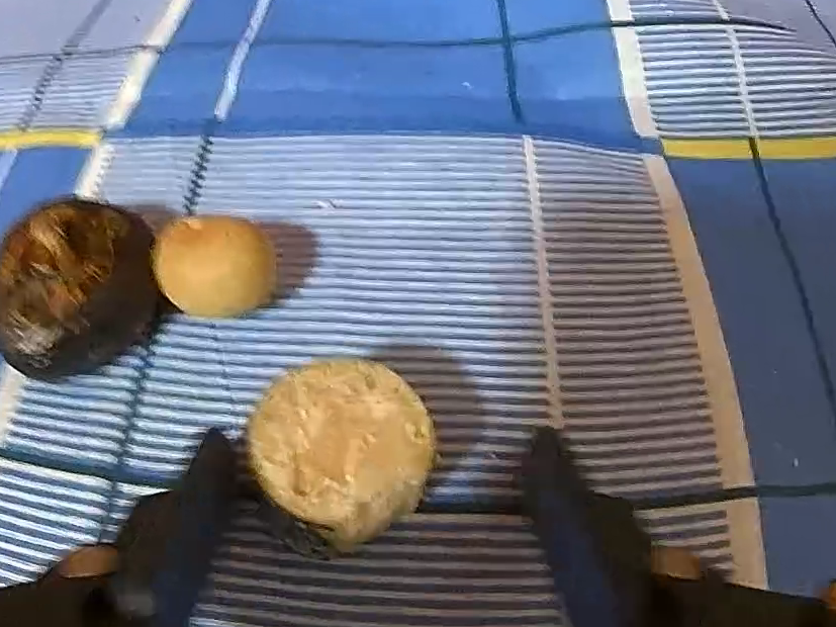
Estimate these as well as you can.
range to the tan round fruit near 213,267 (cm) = 13
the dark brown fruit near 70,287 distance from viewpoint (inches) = 5
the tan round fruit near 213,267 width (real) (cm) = 3
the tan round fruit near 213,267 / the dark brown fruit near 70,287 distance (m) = 0.03
